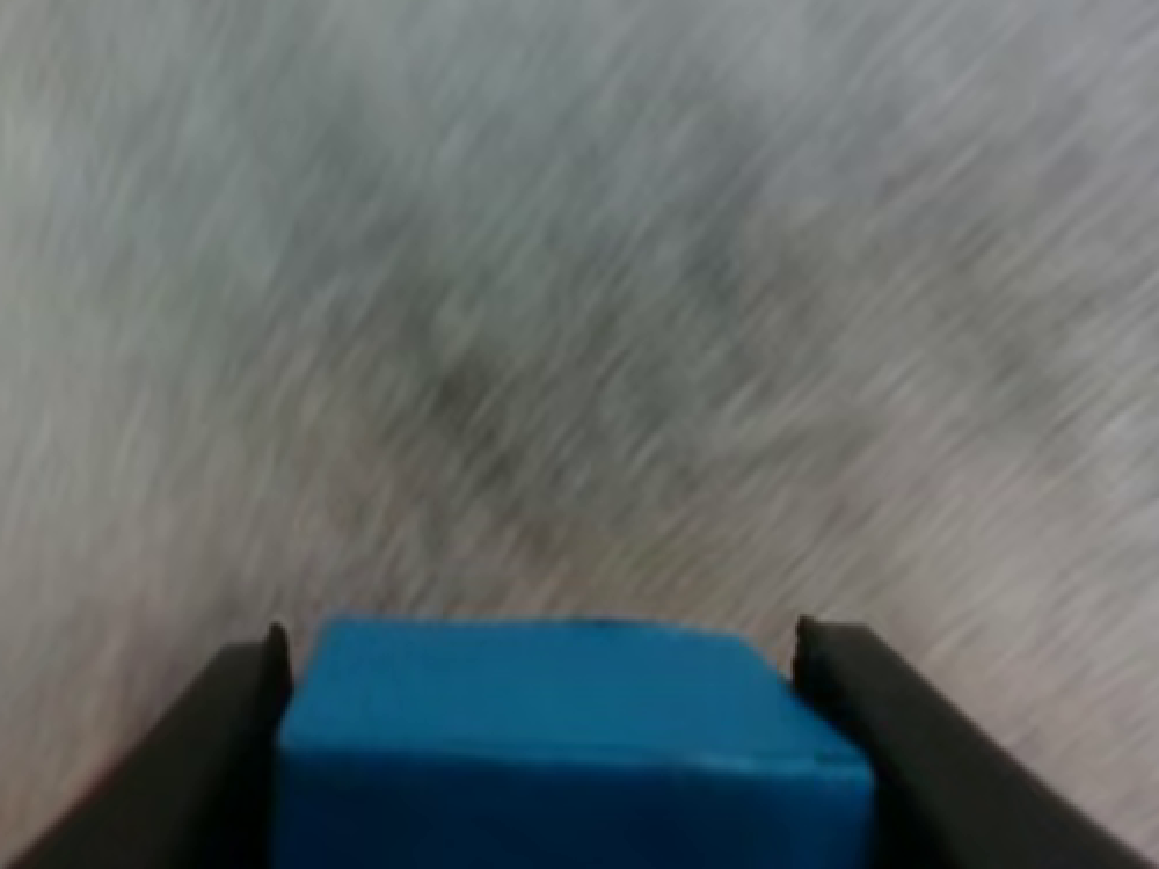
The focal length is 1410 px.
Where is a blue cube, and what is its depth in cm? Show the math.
Pixel: (439, 742)
Opposite edges: (279, 745), (849, 745)
Size in pixels = 849 - 279 = 570 px
Real size ≈ 3.6 cm
Distance from the camera = focal length * real size / size in pixels = 1410 * 3.6 / 570 = 8.9 cm
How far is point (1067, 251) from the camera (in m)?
0.203
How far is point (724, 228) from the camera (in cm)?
19.9
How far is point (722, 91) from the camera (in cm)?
20.0
